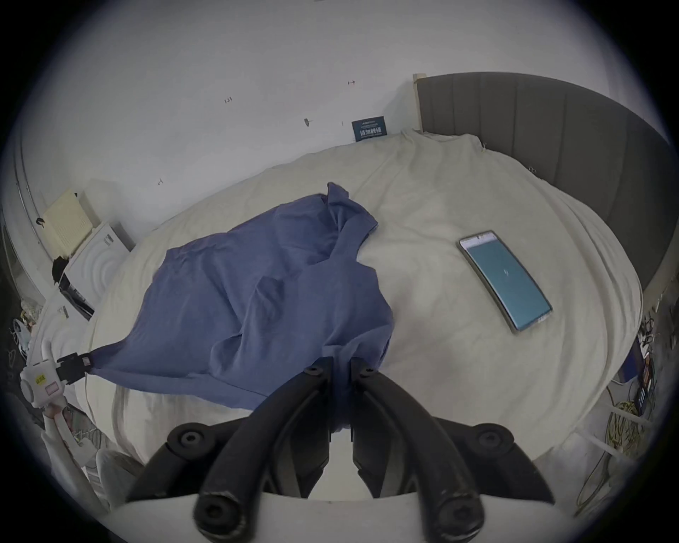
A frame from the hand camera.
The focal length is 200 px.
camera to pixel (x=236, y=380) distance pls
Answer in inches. roughly 6.4 in
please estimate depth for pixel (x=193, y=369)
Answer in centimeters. roughly 18.4 cm
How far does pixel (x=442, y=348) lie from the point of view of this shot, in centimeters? roughly 18.9 cm
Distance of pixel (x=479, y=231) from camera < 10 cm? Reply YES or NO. NO
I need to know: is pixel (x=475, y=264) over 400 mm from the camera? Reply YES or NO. NO
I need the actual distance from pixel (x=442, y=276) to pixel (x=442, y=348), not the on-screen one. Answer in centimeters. roughly 9.8 cm
